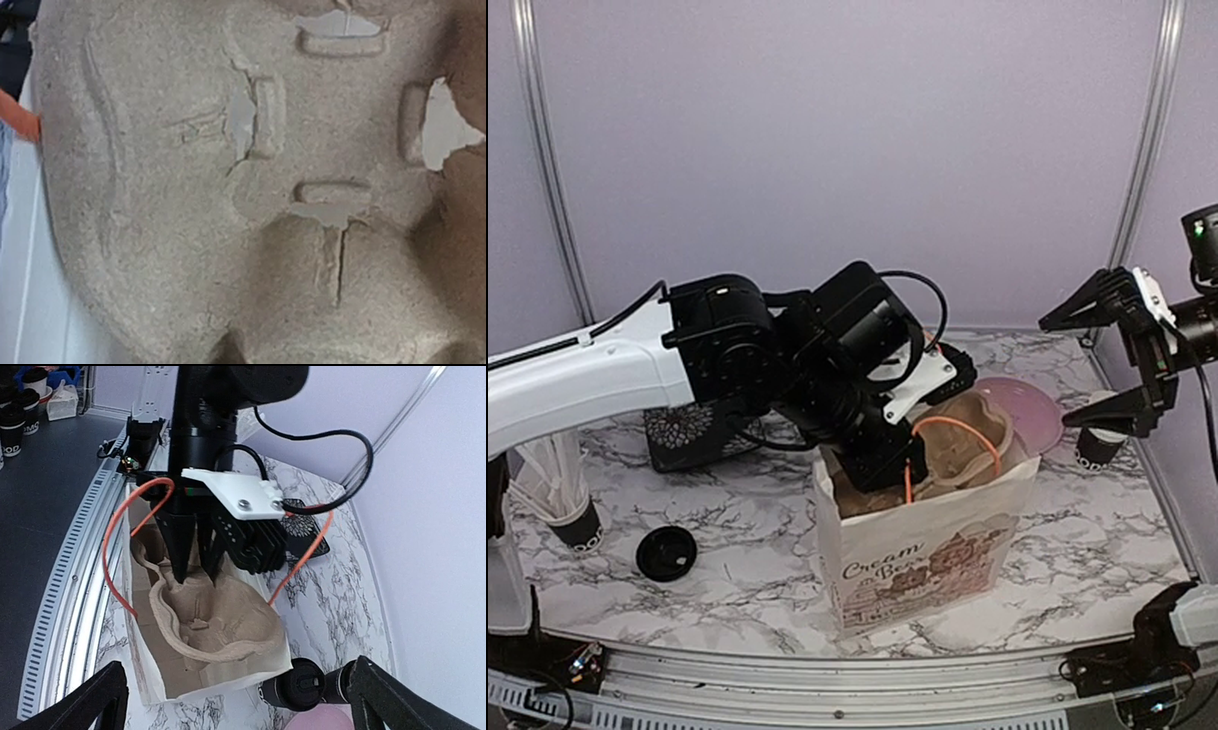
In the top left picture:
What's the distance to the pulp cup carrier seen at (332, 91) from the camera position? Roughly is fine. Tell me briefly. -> 100 millimetres, roughly.
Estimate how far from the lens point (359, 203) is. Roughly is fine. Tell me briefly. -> The camera is 108 millimetres from point (359, 203).
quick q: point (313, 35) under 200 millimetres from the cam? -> yes
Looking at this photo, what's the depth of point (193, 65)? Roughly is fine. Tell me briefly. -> 89 millimetres, roughly.
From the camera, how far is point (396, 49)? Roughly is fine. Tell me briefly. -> Depth: 92 millimetres.
